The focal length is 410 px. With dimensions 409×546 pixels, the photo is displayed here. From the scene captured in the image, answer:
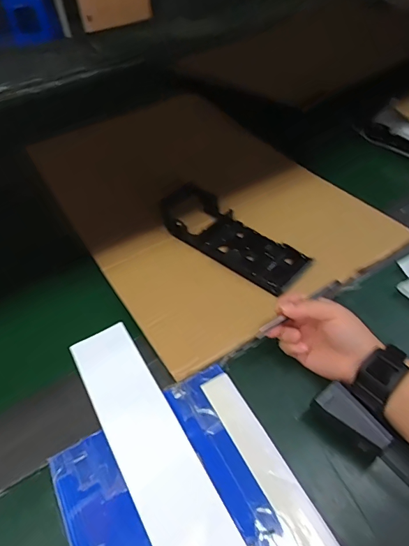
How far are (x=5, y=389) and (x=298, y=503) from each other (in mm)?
336

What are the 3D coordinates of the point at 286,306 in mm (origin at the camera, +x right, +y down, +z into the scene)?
(85, 35, 425)

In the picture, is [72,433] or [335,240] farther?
[335,240]

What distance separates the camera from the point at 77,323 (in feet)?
1.713

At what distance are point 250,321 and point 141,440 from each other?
0.577 feet

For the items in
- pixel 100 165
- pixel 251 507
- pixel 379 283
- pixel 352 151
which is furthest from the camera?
pixel 352 151

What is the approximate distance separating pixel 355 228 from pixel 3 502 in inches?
22.80

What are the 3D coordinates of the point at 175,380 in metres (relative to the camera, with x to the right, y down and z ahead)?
(-0.031, 0.115, 0.441)

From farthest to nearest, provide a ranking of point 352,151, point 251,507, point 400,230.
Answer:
point 352,151 > point 400,230 > point 251,507

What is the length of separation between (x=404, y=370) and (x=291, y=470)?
0.452 ft

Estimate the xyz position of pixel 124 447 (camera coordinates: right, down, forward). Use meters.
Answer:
(-0.077, 0.166, 0.395)

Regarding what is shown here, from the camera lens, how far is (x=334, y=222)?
26.75 inches

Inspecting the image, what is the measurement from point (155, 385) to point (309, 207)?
425mm

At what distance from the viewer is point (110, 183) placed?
2.178 ft

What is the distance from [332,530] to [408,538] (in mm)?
65

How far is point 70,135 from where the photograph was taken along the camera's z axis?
66.3 cm

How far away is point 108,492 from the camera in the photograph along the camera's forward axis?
370 mm

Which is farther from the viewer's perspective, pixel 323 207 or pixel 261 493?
pixel 323 207

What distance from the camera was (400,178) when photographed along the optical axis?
29.70 inches

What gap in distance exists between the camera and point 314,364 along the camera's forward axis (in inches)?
17.06

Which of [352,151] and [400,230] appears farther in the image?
[352,151]

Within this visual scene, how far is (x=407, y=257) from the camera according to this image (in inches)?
21.96

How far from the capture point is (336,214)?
672mm
